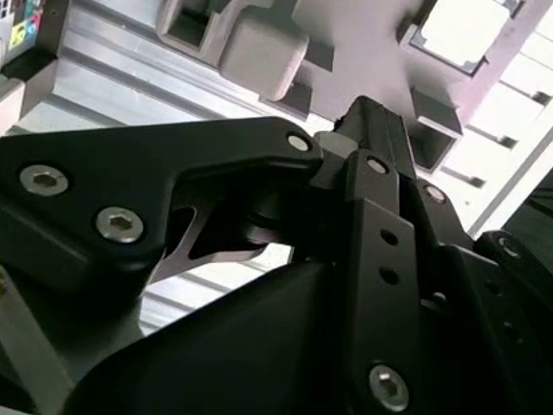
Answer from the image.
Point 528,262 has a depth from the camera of 118 millimetres.
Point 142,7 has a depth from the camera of 344 millimetres.
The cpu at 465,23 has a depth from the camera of 301 millimetres.
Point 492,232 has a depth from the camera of 124 millimetres.
